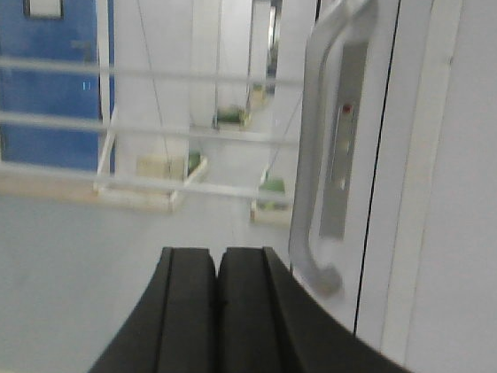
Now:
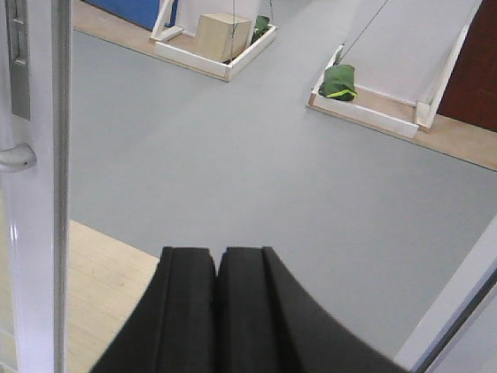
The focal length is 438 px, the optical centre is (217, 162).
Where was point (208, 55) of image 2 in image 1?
[150, 193]
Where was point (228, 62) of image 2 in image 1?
[169, 196]
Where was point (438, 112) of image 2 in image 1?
hidden
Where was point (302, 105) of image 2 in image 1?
[246, 222]
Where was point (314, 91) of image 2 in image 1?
[253, 208]
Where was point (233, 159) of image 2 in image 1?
hidden
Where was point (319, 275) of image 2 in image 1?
hidden
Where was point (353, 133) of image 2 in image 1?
hidden
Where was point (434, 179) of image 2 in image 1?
hidden
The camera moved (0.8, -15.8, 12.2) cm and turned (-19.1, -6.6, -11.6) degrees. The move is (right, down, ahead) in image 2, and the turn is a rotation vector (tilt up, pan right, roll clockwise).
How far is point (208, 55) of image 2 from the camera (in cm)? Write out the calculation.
Same point in image 1: (150, 193)
Lens distortion: small
Corrected for the turn = (150, 193) rotated by (19.1, 6.6, 11.6) degrees = (210, 36)
Disparity in y = 36 - 55 = -19 px
Pixels from centre = 36 - 162 = -126 px
Depth = (focal length · move down - pixels from centre · move ahead) / disparity = (438 · (-15.8) - (-126) · 12.2) / (-19) = (-6920.4 - (-1537.2)) / (-19) = -5383.2 / (-19) = 283.3 cm
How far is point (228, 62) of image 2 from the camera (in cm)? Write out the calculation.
Same point in image 1: (169, 196)
Lens distortion: small
Corrected for the turn = (169, 196) rotated by (19.1, 6.6, 11.6) degrees = (228, 43)
Disparity in y = 43 - 62 = -19 px
Pixels from centre = 43 - 162 = -119 px
Depth = (focal length · move down - pixels from centre · move ahead) / disparity = (438 · (-15.8) - (-119) · 12.2) / (-19) = (-6920.4 - (-1451.8)) / (-19) = -5468.6 / (-19) = 287.8 cm
